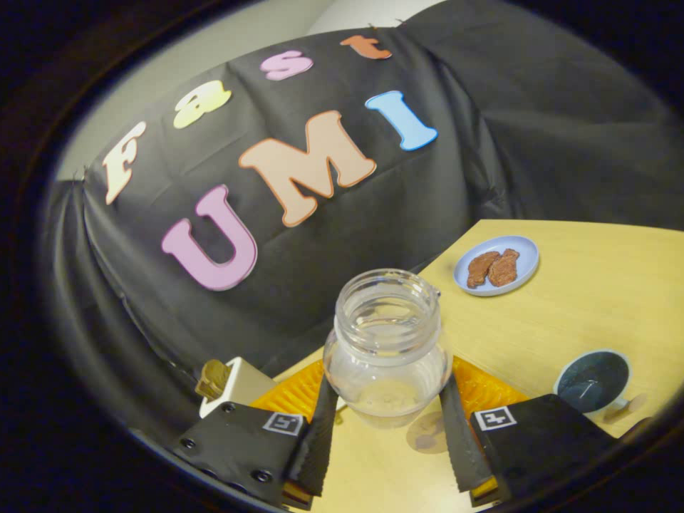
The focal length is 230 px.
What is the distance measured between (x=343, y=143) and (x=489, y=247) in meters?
0.571

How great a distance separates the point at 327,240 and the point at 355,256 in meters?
0.106

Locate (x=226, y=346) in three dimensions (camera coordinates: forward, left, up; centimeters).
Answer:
(66.1, 40.2, -33.0)

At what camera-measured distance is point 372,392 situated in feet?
0.294

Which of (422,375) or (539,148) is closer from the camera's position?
(422,375)

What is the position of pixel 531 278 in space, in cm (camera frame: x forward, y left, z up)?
(35.8, -38.0, -5.0)

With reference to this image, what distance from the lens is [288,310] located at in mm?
699

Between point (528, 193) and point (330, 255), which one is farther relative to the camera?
point (528, 193)

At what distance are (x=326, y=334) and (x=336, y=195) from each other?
50.9 cm

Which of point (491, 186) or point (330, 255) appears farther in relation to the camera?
point (491, 186)

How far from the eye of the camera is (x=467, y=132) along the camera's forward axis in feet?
2.610

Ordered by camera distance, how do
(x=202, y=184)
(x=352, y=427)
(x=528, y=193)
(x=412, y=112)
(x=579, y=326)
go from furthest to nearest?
(x=528, y=193) > (x=412, y=112) > (x=202, y=184) > (x=352, y=427) > (x=579, y=326)

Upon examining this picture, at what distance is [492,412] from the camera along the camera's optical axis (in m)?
0.054

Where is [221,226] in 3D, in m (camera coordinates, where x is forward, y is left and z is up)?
(0.626, 0.364, 0.103)

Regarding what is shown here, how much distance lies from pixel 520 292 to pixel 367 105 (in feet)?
2.723

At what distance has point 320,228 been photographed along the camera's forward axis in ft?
2.277

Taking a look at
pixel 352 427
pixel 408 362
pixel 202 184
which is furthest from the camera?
pixel 202 184

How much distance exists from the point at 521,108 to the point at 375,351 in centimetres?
119.1

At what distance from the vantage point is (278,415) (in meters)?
0.070

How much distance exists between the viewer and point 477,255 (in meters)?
0.528

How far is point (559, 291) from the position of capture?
284 mm

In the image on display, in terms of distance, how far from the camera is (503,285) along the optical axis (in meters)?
0.373

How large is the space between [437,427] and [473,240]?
614 millimetres
